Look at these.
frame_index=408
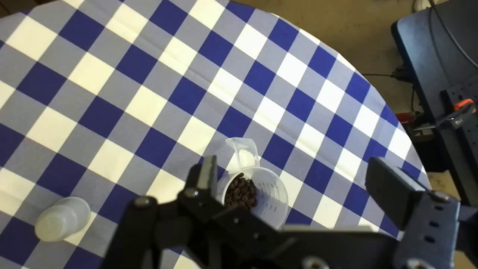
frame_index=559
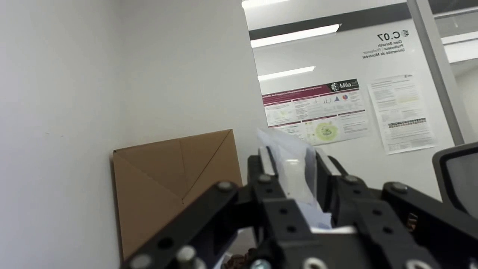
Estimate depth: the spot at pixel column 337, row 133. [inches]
85.8 in
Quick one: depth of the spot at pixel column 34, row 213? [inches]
26.2 in
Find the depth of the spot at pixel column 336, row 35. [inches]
93.9 in
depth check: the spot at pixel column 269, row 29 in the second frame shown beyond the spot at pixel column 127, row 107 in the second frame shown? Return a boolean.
true
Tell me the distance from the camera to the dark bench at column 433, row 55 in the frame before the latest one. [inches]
21.5 in
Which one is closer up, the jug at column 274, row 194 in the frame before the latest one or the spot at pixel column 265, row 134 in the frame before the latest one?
the jug at column 274, row 194 in the frame before the latest one
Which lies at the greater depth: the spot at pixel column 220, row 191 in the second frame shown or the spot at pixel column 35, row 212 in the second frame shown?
the spot at pixel column 35, row 212 in the second frame shown
